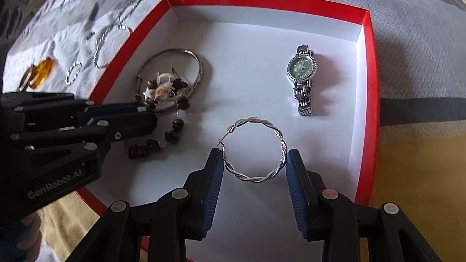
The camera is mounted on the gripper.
distance the silver watch at (302, 77) to the red box at (373, 73) = 5.3 centimetres.
estimated width of the silver watch = 1.8 centimetres.
estimated depth of the silver watch = 15.1 centimetres.
